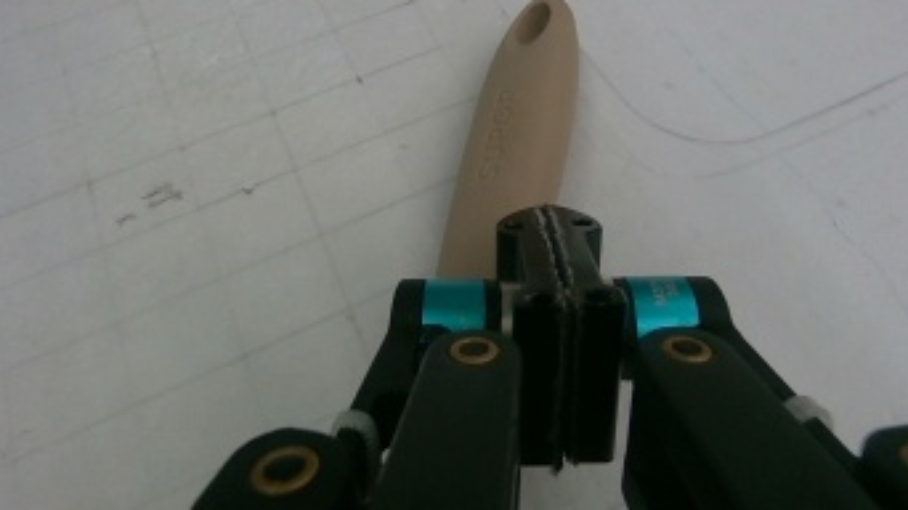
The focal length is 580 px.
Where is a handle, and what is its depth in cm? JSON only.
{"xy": [513, 166], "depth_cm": 10.4}
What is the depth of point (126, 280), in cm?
12.9
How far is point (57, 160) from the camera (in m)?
0.143
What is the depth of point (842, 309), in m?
0.121
